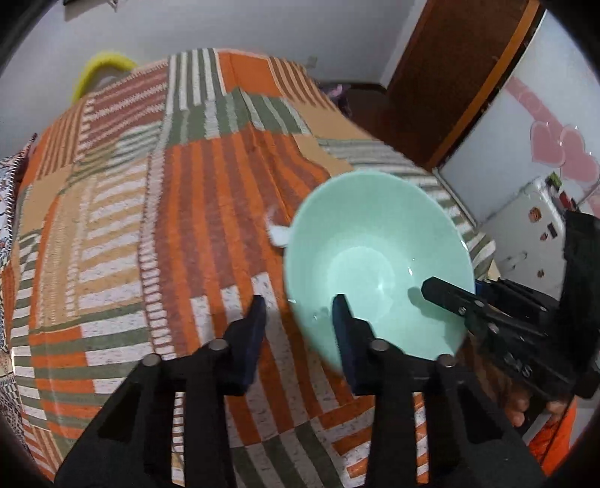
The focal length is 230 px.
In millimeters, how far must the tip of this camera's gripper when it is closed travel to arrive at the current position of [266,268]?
37

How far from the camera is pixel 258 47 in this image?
0.969 meters

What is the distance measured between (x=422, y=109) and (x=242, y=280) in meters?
2.027

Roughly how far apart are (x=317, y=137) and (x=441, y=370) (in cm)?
30.2

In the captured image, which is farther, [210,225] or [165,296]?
[210,225]

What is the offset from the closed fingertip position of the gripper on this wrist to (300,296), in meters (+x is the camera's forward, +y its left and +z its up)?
(0.009, 0.000, 0.002)

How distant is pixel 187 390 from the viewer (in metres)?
0.053

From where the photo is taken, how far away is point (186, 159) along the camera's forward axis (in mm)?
216

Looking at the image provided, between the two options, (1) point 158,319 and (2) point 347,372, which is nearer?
(2) point 347,372

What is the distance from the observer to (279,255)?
158mm

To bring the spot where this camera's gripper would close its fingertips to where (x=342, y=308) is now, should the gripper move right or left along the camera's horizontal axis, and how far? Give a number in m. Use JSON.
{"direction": "right", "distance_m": 0.019}

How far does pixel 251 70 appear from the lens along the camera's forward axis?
358 mm

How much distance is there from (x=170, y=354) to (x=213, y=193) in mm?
137

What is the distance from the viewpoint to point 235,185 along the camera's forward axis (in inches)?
7.69

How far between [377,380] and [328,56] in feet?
5.981

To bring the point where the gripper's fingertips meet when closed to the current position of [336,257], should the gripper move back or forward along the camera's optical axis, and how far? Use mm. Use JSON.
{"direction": "forward", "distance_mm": 46}

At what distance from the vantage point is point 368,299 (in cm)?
16.9

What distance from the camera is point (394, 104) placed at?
5.553 feet

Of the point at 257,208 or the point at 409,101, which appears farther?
the point at 409,101

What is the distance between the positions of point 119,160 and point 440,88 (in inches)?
77.97

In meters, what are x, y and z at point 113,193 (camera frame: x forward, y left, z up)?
(0.188, 0.207, 0.055)

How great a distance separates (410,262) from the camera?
0.596 ft

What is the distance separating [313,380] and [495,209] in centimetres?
127.8

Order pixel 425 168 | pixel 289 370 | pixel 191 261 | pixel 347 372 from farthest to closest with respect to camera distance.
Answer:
pixel 425 168 > pixel 191 261 > pixel 289 370 > pixel 347 372

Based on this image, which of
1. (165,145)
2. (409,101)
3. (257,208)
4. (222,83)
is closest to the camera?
(257,208)

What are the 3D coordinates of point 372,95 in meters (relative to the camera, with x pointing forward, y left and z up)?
(1.689, -0.641, 1.319)

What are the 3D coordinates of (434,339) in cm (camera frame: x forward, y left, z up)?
(14.6, -10.4, -7.6)
